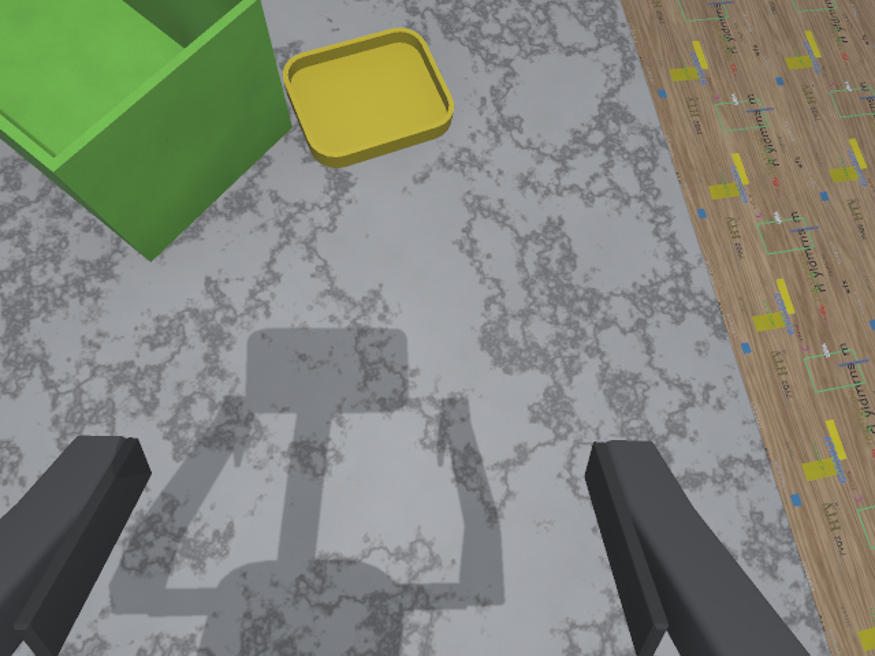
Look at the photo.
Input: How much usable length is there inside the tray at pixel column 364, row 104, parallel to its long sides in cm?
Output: 8 cm
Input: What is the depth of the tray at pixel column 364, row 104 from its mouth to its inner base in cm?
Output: 1 cm
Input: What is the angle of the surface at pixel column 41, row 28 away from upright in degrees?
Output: 90 deg
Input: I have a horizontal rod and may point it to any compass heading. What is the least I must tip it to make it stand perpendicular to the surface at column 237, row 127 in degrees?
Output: 0 deg
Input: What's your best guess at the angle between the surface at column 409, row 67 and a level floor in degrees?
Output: 0 deg
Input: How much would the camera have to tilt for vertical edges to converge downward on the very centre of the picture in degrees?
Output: 16 deg
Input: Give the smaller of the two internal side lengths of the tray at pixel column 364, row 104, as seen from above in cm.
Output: 7 cm
